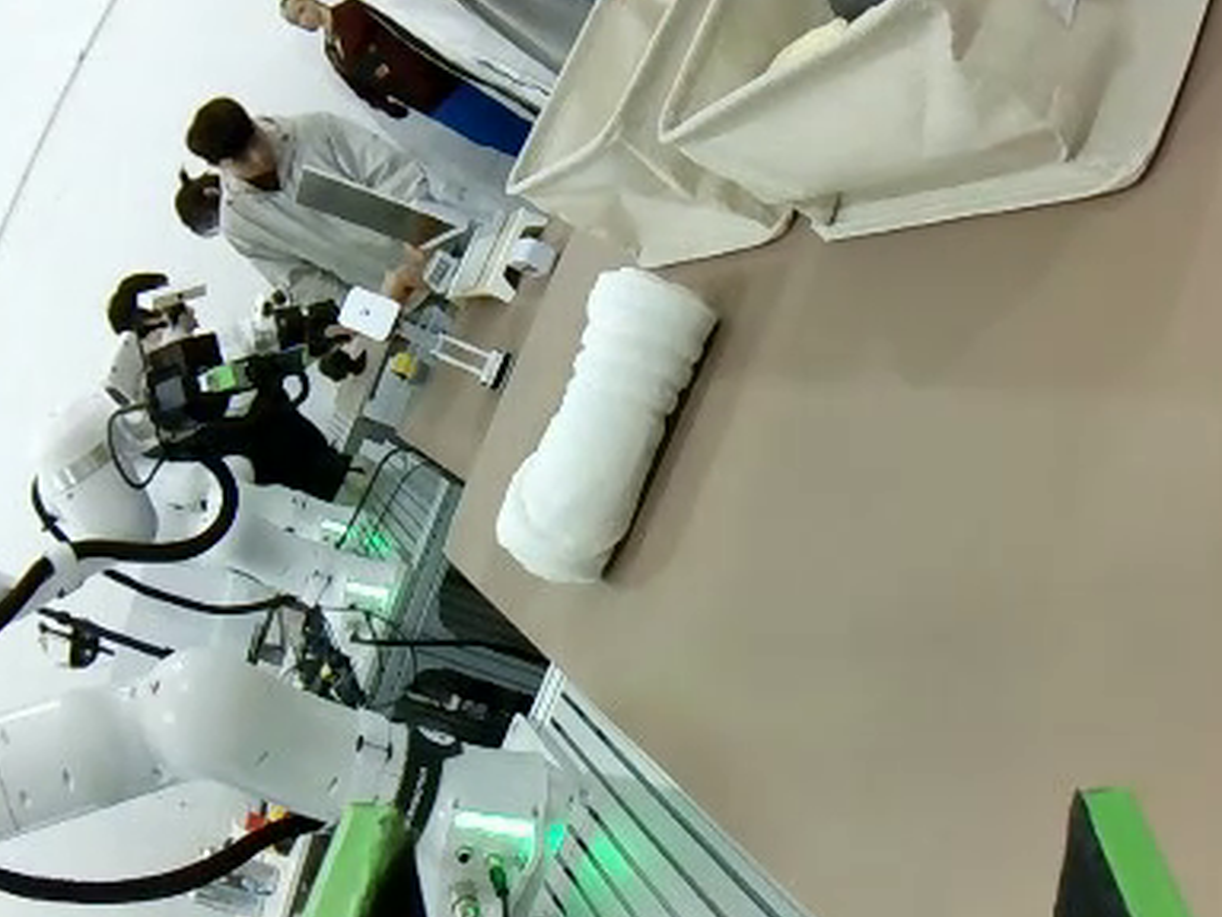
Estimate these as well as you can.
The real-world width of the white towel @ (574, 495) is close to 7.0 centimeters.
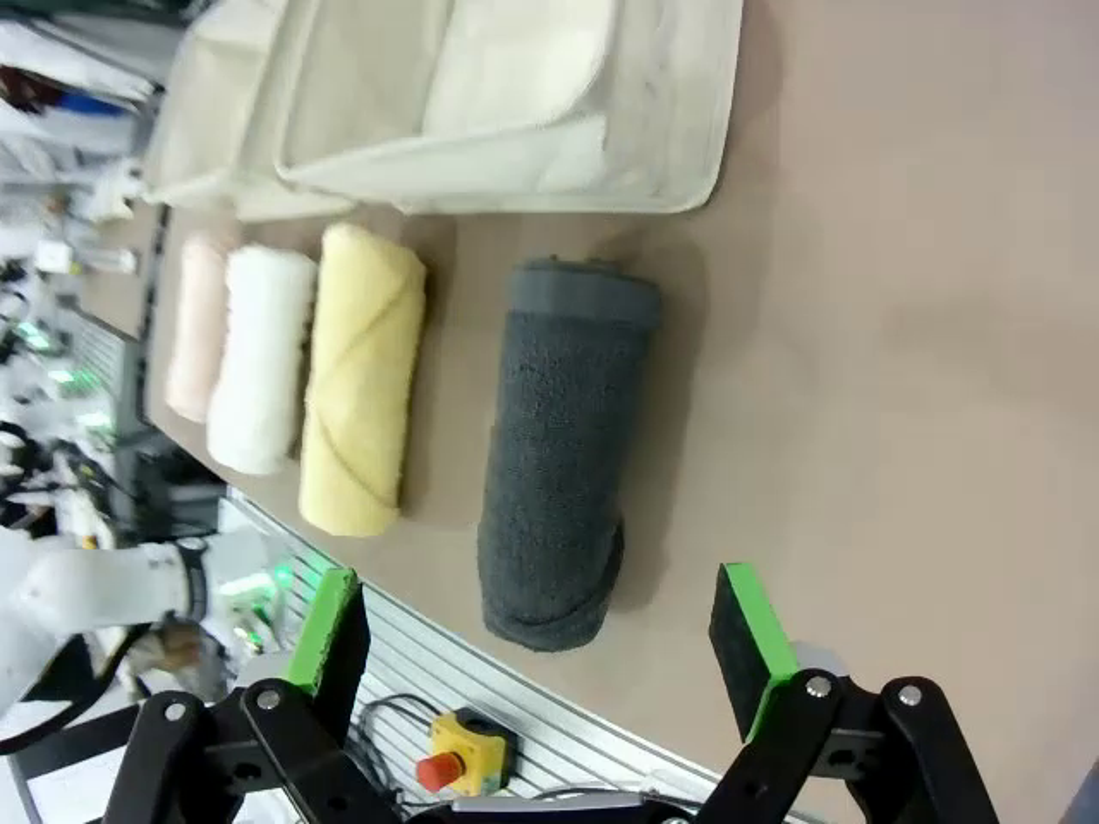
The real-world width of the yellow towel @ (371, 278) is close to 7.2 centimeters.
